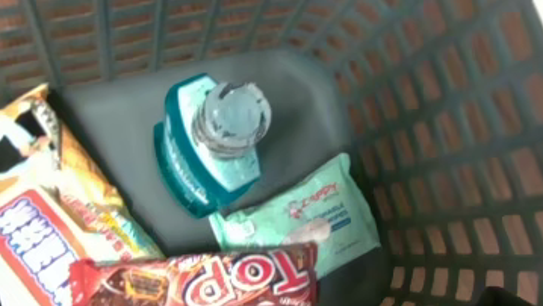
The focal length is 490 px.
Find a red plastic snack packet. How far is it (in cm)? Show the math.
Position in the image: (133, 296)
Edges: (73, 303), (314, 285)
Apparent size = √((314 − 73)² + (303 − 285)²) = 242 px
Real size ≈ 16.4 cm
Distance from the camera = focal length × real size ÷ apparent size = 490 × 16.4 ÷ 242 = 33.2 cm
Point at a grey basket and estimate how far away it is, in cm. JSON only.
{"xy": [460, 9], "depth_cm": 28.0}
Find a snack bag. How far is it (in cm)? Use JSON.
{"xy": [318, 214], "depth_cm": 37.4}
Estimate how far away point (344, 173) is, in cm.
38.4
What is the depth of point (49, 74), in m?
0.334
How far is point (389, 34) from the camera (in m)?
0.340
